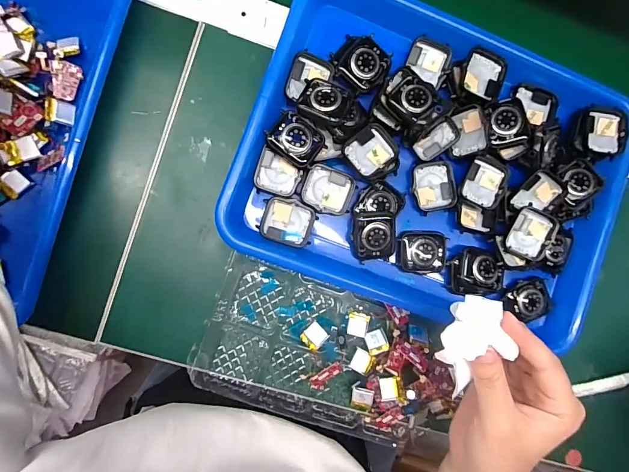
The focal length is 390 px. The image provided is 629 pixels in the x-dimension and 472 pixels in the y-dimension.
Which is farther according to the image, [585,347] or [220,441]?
[585,347]

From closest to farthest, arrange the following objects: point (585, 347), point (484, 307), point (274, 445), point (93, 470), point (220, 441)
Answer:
point (93, 470)
point (484, 307)
point (220, 441)
point (274, 445)
point (585, 347)

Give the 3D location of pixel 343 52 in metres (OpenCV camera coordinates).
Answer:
(0.025, -0.155, 0.327)

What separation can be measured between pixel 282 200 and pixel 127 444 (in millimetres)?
196

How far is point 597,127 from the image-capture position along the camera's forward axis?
35.1 centimetres

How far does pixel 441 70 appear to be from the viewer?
0.345m

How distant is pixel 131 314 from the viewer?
1.112ft

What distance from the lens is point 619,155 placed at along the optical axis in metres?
0.348

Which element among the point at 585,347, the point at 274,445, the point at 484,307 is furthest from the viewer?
the point at 585,347

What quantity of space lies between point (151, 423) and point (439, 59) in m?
0.363

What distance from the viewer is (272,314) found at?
34.5 cm

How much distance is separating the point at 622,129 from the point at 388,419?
0.335 m

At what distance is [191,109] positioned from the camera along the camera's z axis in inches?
13.36

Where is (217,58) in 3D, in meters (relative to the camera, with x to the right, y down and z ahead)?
(-0.085, -0.156, 0.343)

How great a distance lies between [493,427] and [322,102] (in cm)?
26.1

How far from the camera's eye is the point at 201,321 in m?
0.341

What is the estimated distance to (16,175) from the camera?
1.030 ft

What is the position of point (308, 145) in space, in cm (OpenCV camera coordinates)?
(-0.5, -7.3, 31.4)

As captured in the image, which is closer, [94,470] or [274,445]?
[94,470]

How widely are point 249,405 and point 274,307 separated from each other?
0.089 metres

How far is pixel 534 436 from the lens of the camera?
24.9 cm

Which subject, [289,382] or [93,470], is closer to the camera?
[93,470]

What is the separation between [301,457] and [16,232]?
304mm
